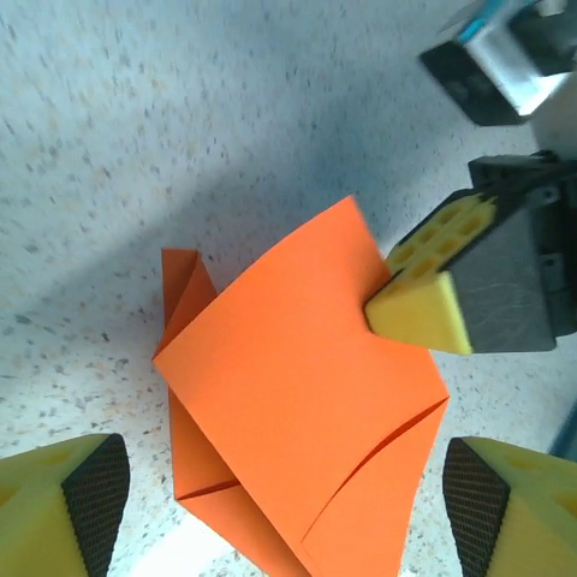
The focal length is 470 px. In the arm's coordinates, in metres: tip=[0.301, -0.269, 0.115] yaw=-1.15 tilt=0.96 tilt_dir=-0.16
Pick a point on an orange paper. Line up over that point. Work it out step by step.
Orange paper: at (307, 417)
Spot straight below the gripper: (112, 441)
Error right in the picture ~ 0.060 m
Error up in the picture ~ 0.009 m
Picture right, in the arm's axes = (cos(yaw), sin(yaw)) = (cos(-1.15), sin(-1.15)) = (0.408, -0.913)
Picture up, in the arm's axes = (-sin(yaw), cos(yaw)) = (0.913, 0.408)
Move = error right * picture right + error up * picture up = 0.060 * (0.408, -0.913) + 0.009 * (0.913, 0.408) = (0.033, -0.051) m
Goal = tip + move = (0.301, -0.269) + (0.033, -0.051) = (0.334, -0.320) m
Length of the move = sqrt(0.033**2 + (-0.051)**2) = 0.061 m
Lined up to begin with (within 0.02 m)? 0.061 >= 0.02, so no
